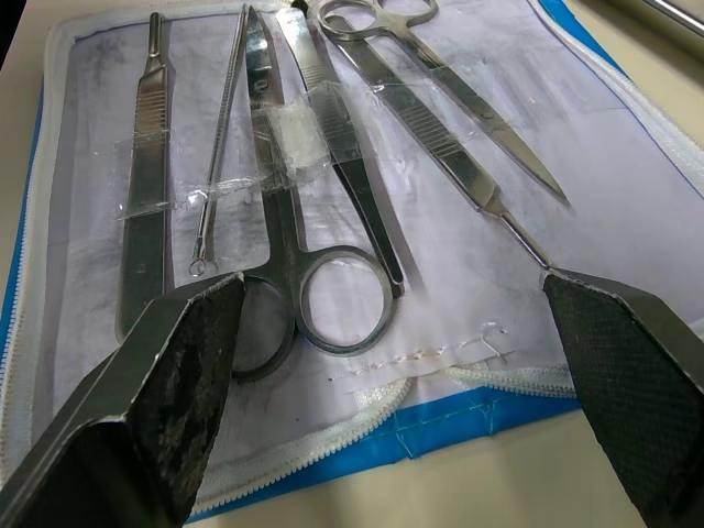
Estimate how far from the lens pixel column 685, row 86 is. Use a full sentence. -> The depth of pixel column 685, row 86 is 12.1cm.
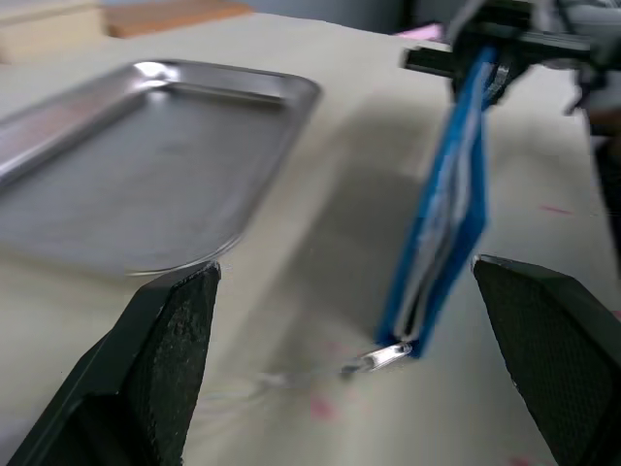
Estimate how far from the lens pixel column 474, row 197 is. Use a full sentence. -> The depth of pixel column 474, row 197 is 13.2cm.
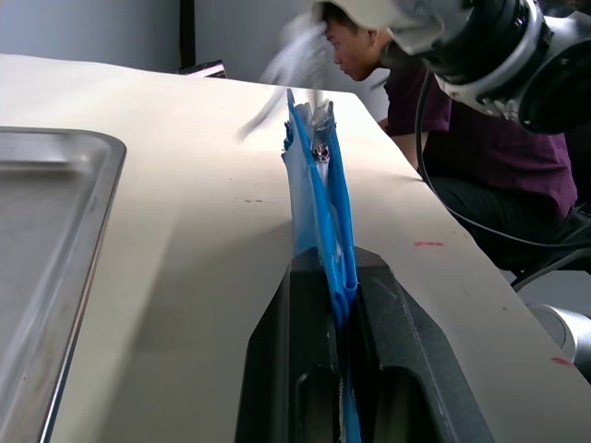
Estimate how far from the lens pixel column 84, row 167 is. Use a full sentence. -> The depth of pixel column 84, row 167 is 27.0cm.
